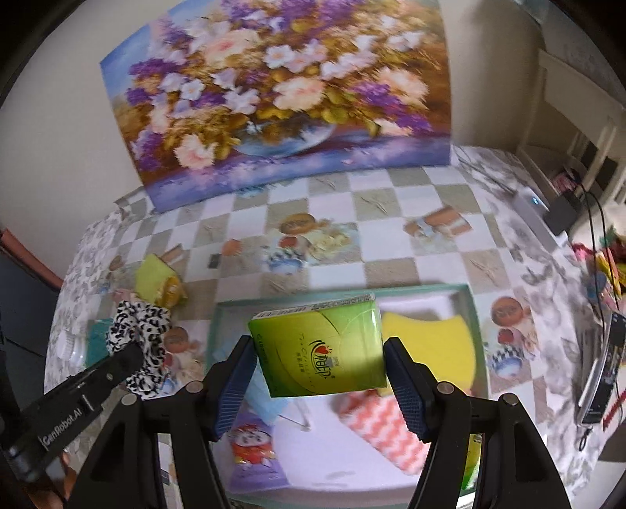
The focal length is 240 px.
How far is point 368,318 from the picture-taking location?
103 mm

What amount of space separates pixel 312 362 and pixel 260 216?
0.296 meters

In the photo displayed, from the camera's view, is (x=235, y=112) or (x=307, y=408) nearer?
(x=307, y=408)

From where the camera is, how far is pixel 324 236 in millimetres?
319

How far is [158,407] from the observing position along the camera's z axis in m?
0.062

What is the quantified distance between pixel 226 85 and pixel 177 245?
283mm

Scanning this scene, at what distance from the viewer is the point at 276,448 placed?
20.5cm

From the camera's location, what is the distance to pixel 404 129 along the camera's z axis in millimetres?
311

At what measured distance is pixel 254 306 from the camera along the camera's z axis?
27.3cm

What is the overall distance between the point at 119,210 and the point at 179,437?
738 millimetres

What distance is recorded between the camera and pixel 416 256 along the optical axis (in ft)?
0.928

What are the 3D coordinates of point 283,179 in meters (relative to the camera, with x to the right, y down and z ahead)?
(-0.058, -0.166, 0.386)

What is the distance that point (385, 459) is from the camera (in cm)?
18.2

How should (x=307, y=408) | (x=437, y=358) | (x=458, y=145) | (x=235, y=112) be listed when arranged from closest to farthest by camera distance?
(x=437, y=358)
(x=307, y=408)
(x=235, y=112)
(x=458, y=145)

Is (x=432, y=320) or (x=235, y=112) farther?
(x=235, y=112)

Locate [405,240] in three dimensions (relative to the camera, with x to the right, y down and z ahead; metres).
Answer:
(0.114, -0.046, 0.295)

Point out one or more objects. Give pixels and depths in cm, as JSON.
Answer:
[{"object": "teal-rimmed tray", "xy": [468, 309], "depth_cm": 22.2}, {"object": "green tissue pack", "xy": [319, 347], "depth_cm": 10.7}, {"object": "large flower painting", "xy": [282, 94], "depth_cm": 28.0}, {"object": "orange-and-white zigzag cloth", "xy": [382, 425], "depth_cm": 17.9}, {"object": "yellow sponge", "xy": [438, 345], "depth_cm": 18.8}]

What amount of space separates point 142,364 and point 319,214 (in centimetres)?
28.8
